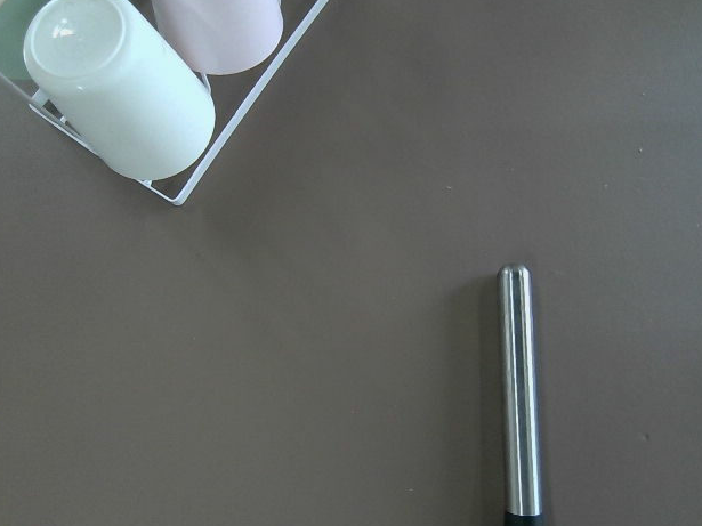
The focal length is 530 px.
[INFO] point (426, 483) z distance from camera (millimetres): 384
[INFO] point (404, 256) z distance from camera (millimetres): 402
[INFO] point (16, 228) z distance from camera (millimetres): 392
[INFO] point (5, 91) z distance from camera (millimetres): 403
